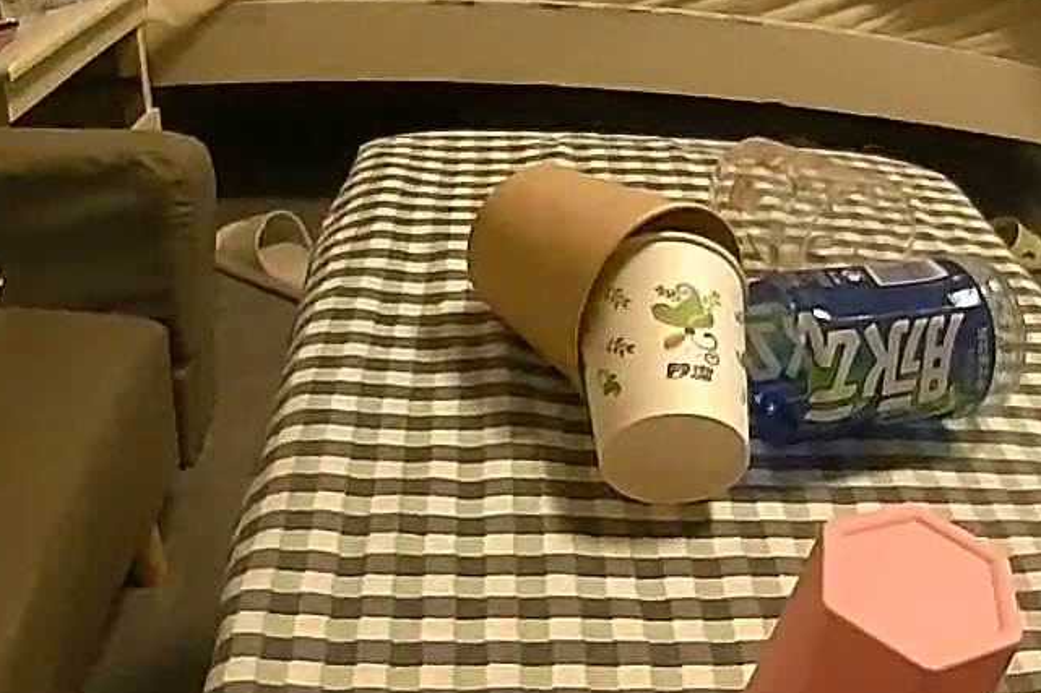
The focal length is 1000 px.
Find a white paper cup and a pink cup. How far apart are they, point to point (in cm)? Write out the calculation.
White paper cup: pixel (665, 382), depth ≈ 33.3 cm
Pink cup: pixel (898, 630), depth ≈ 19.8 cm
Gap across the image ≈ 7.1 cm
Depth gap = 33.3 - 19.8 = 13.5 cm
Total distance = √(gap across the image² + depth gap²) = √(7.1² + 13.5²) = 15.3 cm
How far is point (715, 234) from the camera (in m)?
0.377
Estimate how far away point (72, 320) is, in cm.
82.2
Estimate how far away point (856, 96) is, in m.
1.437
